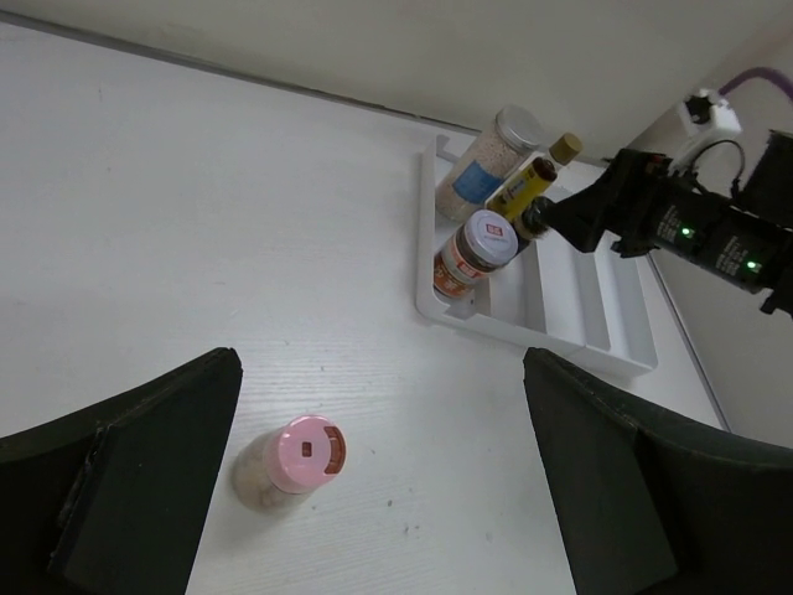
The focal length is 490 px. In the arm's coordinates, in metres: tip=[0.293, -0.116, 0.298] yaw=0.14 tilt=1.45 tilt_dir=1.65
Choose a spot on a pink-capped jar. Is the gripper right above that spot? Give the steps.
Pink-capped jar: at (290, 461)
Spot straight below the gripper: (223, 499)
Offset right in the picture ~ 0.022 m
Offset up in the picture ~ 0.009 m
Picture right, in the arm's axes = (cos(yaw), sin(yaw)) = (cos(0.14), sin(0.14)) = (0.990, 0.140)
Picture up, in the arm's axes = (-sin(yaw), cos(yaw)) = (-0.140, 0.990)
Move = offset right * picture right + offset up * picture up = 0.022 * (0.990, 0.140) + 0.009 * (-0.140, 0.990) = (0.021, 0.012) m
New position = tip + move = (0.293, -0.116) + (0.021, 0.012) = (0.314, -0.104) m
Length of the move = sqrt(0.021**2 + 0.012**2) = 0.024 m
Lined up (within 0.02 m)? 0.024 >= 0.02, so no
